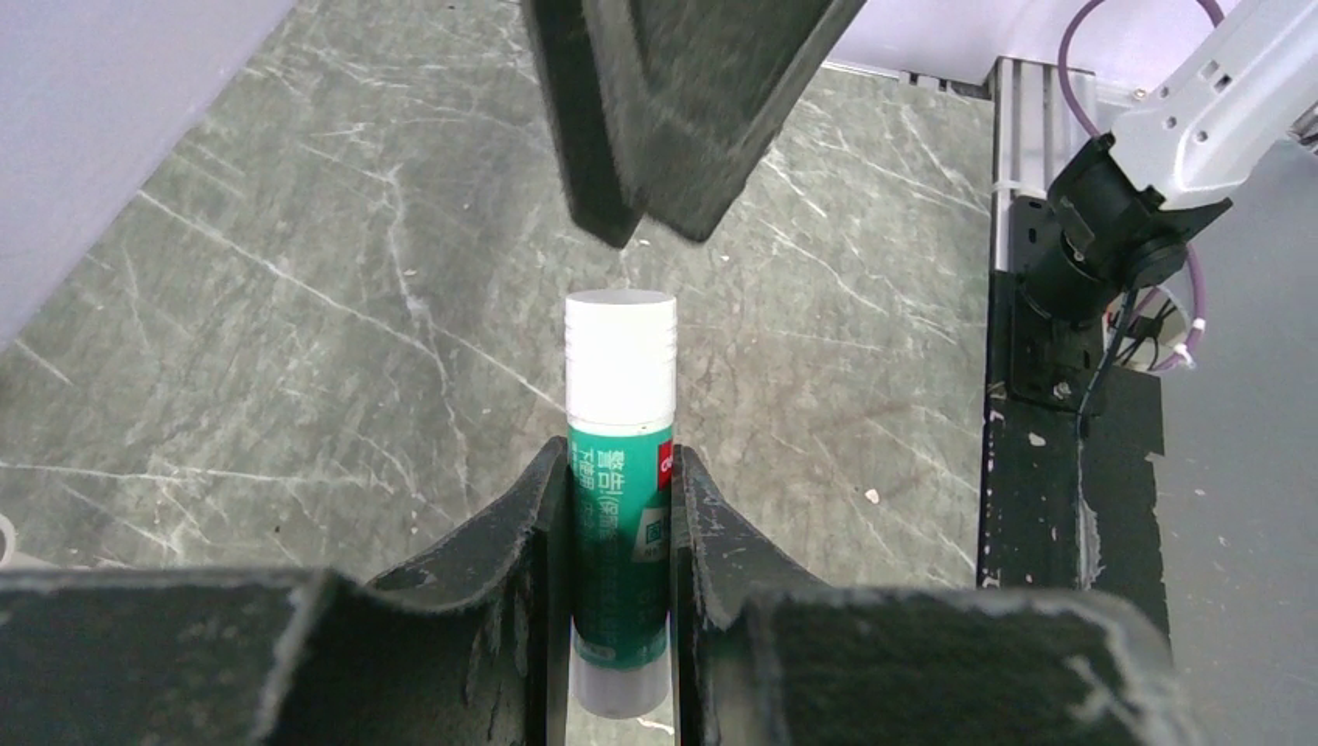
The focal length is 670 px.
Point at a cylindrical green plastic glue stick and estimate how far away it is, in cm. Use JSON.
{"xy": [619, 325], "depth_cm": 10.8}
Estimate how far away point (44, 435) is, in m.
0.46
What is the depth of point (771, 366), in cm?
50.1
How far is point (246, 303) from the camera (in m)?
0.51
